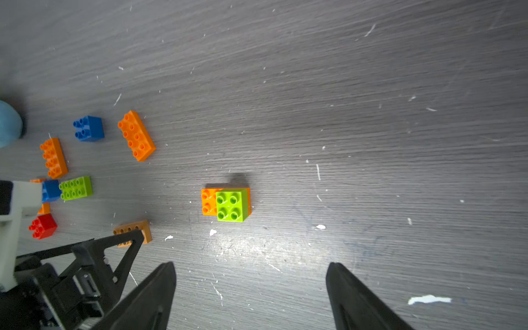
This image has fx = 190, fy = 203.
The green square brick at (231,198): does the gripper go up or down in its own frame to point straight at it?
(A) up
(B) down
(B) down

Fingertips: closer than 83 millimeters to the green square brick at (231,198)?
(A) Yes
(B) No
(B) No

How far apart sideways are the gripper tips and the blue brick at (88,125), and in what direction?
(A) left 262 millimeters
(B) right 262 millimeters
(A) left 262 millimeters

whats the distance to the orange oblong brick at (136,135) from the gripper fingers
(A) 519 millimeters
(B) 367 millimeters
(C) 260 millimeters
(C) 260 millimeters

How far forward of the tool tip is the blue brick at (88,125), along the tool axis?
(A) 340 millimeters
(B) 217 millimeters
(B) 217 millimeters

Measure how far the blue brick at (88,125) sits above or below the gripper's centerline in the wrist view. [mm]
up 12 millimeters

